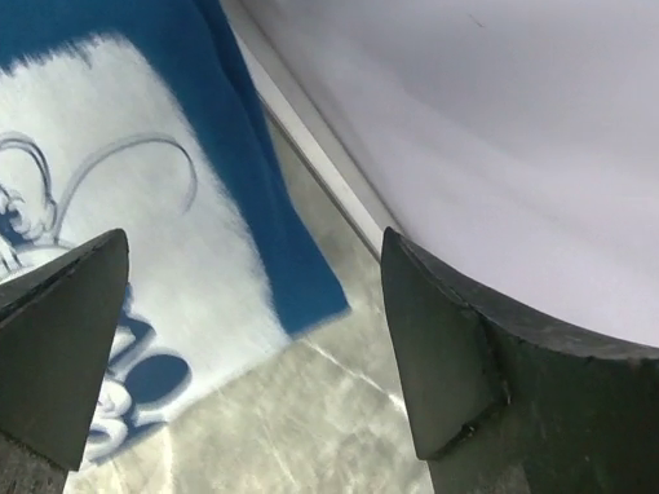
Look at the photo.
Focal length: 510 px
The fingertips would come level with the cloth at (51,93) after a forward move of five centimetres.
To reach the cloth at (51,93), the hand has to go left.
